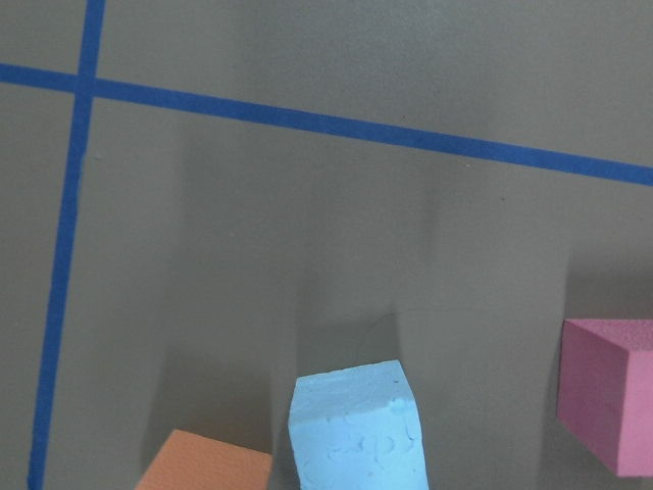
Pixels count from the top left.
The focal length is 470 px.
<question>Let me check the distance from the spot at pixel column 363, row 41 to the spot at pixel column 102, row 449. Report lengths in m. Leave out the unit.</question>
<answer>0.278</answer>
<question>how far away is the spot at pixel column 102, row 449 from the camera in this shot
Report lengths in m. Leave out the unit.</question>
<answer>0.277</answer>
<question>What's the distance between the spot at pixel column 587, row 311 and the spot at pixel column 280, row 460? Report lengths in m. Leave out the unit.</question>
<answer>0.199</answer>
